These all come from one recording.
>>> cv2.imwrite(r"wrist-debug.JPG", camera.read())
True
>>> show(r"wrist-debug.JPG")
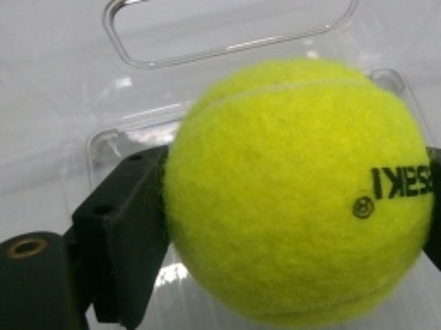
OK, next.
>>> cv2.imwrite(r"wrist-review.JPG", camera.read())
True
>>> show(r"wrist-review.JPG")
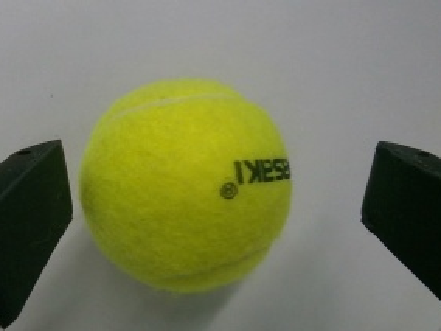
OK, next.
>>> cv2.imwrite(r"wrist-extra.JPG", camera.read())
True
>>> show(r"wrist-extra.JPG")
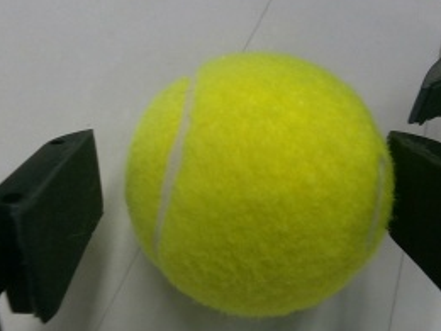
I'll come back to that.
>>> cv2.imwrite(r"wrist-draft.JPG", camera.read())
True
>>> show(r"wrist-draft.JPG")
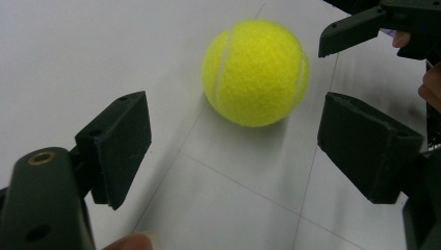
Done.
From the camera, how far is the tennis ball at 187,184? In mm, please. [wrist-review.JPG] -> roughly 76 mm
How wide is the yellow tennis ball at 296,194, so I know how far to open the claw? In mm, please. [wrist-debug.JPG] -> roughly 67 mm
